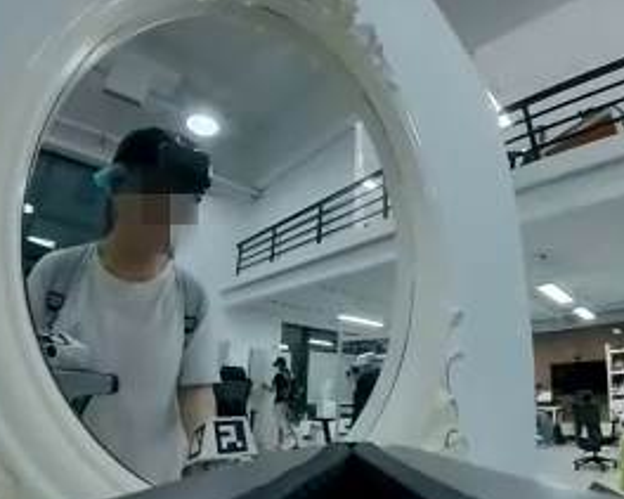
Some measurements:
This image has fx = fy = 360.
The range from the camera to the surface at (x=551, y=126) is 2758 mm.
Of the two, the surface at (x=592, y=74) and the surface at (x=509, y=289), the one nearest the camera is the surface at (x=509, y=289).
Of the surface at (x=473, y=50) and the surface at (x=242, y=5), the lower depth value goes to the surface at (x=242, y=5).
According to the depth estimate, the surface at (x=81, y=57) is 259 mm from the camera.
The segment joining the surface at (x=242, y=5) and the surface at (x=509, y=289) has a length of 788 mm.
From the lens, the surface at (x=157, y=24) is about 331 mm away.
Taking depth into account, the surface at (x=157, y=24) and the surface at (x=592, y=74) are 4027 mm apart.
